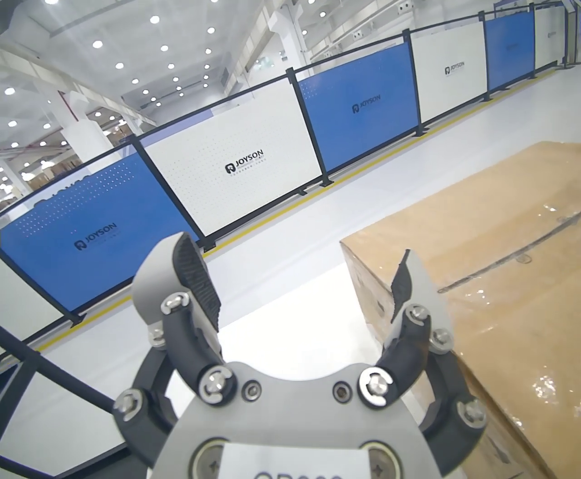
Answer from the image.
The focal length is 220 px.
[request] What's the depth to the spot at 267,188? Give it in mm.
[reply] The depth is 2199 mm.
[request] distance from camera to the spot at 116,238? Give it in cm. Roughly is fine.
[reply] The spot at 116,238 sits about 187 cm away.
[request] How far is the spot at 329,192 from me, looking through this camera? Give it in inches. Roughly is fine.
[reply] 88 in from the camera.
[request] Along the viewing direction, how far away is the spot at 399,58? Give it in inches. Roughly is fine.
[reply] I'd estimate 85 in.
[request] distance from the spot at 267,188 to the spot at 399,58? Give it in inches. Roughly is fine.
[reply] That's roughly 77 in.
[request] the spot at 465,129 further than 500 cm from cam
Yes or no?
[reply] No.
